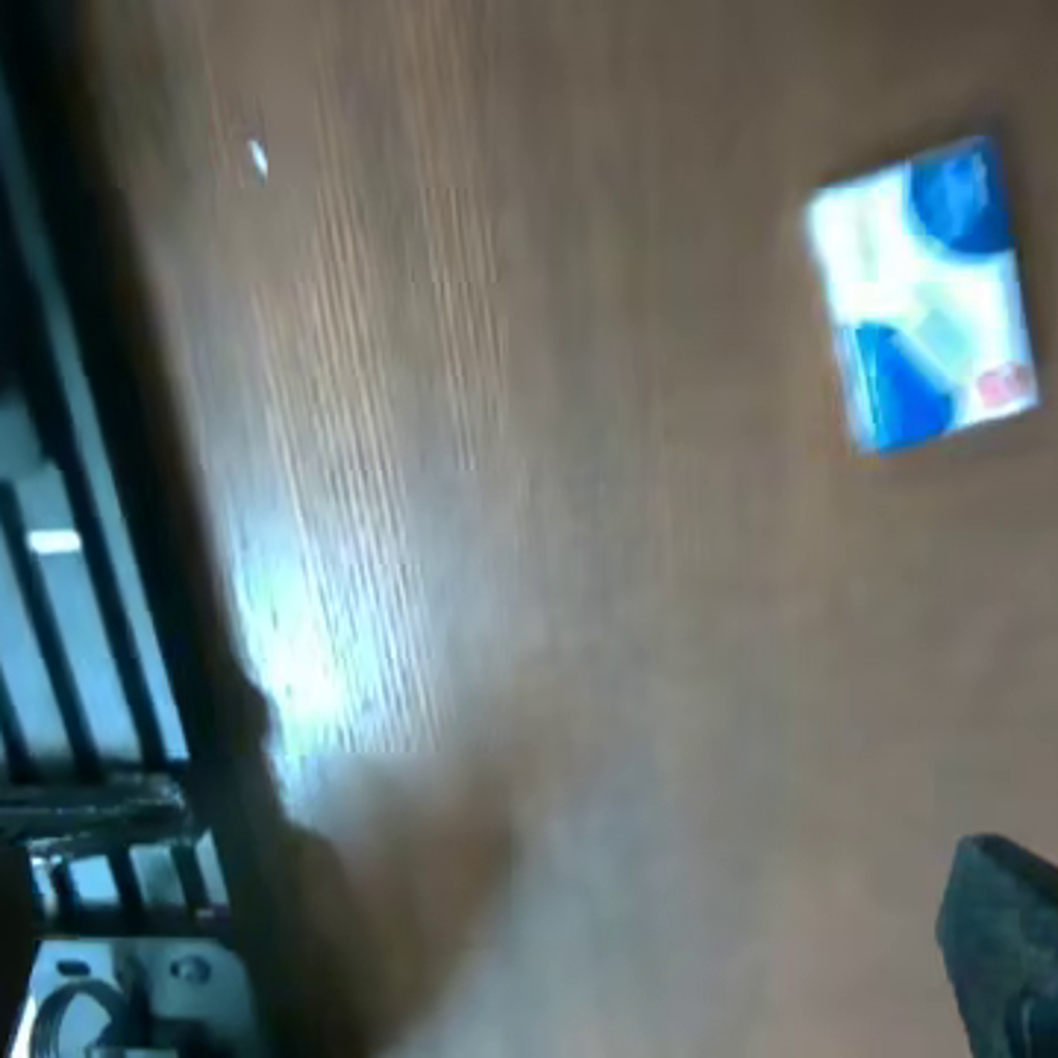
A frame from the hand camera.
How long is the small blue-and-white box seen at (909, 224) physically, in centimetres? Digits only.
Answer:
5.2
